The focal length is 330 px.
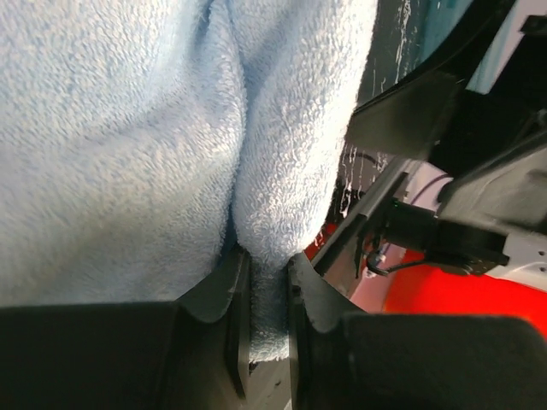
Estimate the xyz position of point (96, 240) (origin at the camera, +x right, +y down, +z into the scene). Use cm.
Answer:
(-5.2, 0.9, 9.5)

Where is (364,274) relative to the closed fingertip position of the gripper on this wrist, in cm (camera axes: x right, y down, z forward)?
(13.4, 7.9, 34.2)

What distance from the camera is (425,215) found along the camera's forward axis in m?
0.450

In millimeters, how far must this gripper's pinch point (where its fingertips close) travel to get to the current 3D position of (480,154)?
135

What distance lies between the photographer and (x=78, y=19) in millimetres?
78

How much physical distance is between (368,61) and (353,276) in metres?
0.266

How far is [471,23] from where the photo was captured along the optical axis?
18.4 cm

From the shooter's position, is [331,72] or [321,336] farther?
[331,72]

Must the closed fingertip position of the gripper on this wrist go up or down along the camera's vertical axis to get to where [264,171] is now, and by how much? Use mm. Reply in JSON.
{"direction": "up", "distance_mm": 32}

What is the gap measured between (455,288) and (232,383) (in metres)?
0.687

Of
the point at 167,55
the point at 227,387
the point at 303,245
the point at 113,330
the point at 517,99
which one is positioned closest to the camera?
the point at 113,330

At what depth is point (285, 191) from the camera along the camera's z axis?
4.53 inches

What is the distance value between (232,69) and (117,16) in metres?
0.038

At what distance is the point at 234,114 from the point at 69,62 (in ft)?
0.159

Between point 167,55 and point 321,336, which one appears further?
point 167,55

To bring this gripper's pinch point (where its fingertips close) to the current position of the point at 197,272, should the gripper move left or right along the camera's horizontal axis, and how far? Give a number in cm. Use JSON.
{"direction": "left", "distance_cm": 2.8}

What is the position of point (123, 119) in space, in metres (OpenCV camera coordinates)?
(-0.043, -0.025, 0.095)

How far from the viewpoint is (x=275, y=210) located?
0.116 meters

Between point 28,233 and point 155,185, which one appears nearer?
point 28,233

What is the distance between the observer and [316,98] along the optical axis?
106 millimetres

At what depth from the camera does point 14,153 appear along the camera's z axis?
0.252 feet

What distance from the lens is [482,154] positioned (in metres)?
0.187

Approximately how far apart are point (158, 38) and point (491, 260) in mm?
423

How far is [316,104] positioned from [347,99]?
1.2cm

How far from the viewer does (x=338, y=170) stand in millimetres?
296

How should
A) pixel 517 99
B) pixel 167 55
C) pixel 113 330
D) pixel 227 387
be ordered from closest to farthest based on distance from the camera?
pixel 113 330 → pixel 227 387 → pixel 167 55 → pixel 517 99

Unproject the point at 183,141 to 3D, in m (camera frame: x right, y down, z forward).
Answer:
(-0.029, -0.021, 0.105)
